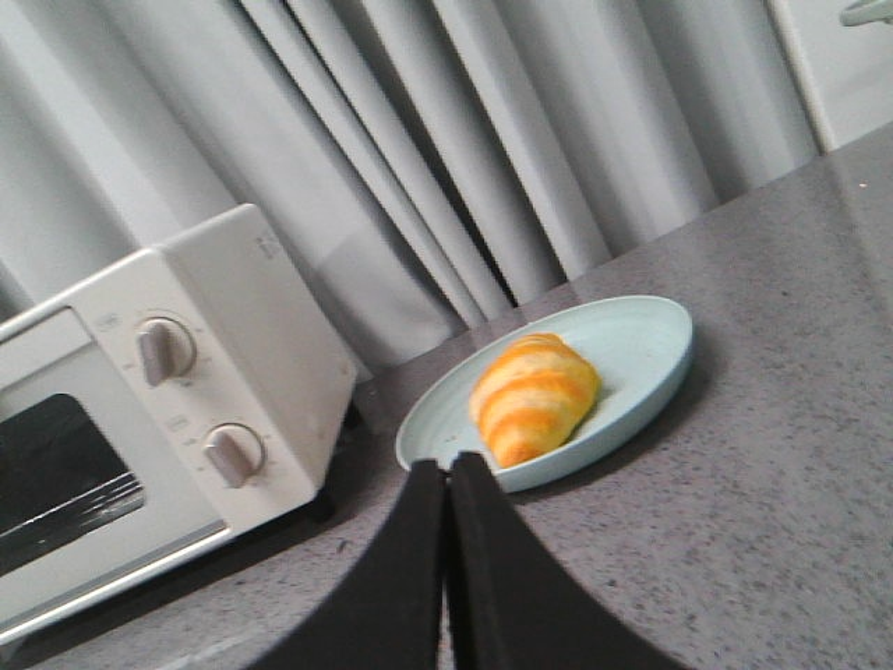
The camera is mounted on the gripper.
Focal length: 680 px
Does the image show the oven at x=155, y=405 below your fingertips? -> no
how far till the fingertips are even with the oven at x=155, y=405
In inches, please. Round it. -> 11 inches
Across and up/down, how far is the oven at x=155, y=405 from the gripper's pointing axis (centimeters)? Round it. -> left: 17 centimeters and down: 12 centimeters
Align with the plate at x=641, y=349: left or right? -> right
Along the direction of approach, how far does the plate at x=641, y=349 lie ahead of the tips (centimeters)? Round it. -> 31 centimeters
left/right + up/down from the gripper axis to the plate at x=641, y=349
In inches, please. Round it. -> right: 5 inches and down: 4 inches
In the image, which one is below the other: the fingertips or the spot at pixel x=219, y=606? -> the spot at pixel x=219, y=606
